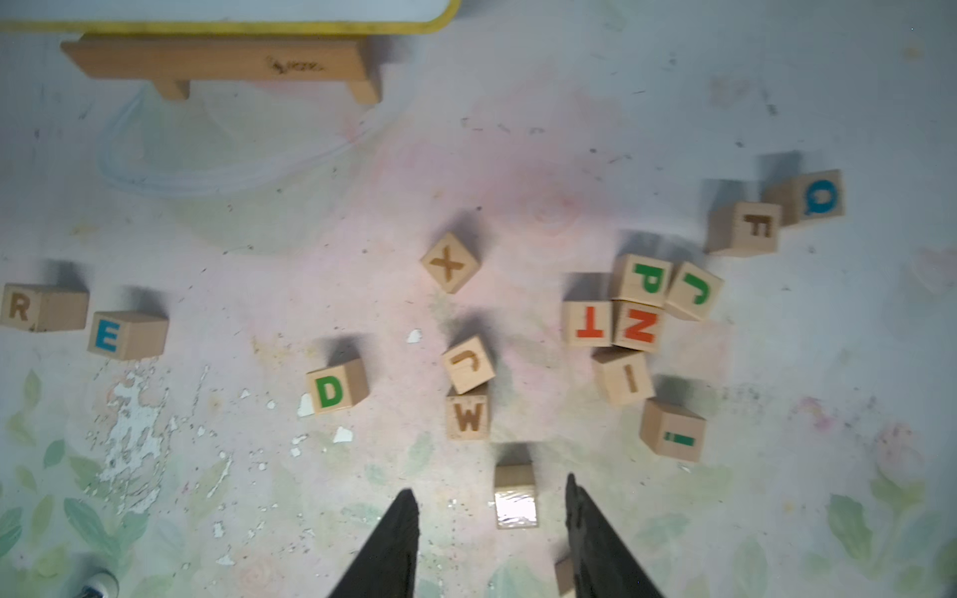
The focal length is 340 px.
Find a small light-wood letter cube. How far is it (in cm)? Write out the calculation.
Position in the image: (450, 262)
Edges: (434, 247), (467, 281)
Span in the image = √((467 − 434)² + (281 − 247)²) = 47 px
Real span ≈ 3.2 cm
Distance = focal length × real span ÷ span in the image = 340 × 3.2 ÷ 47 = 23.1 cm
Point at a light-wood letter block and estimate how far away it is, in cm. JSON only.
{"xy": [127, 335], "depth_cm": 25.2}
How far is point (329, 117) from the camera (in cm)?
26.9
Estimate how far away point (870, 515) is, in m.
0.26
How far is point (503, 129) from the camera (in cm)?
26.2
